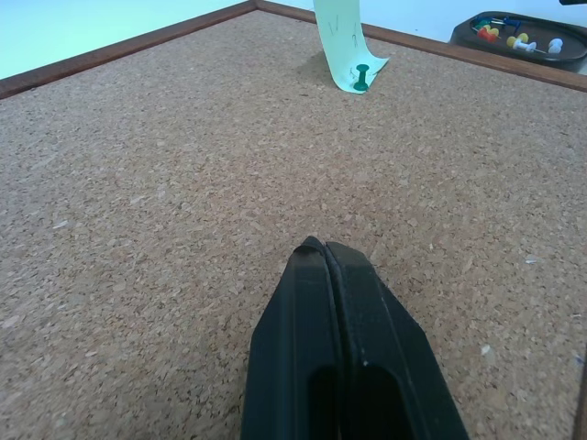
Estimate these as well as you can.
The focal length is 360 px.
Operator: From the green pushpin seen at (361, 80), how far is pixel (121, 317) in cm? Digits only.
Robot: 16.6
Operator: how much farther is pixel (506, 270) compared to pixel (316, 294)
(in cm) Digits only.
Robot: 3.7
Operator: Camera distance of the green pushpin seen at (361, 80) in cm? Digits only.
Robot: 19.6
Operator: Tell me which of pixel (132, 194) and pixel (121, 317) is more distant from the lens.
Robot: pixel (132, 194)
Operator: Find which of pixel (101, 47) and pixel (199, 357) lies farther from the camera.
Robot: pixel (101, 47)
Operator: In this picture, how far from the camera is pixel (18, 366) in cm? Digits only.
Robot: 8.7
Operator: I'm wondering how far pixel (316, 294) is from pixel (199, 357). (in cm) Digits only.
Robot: 3.8
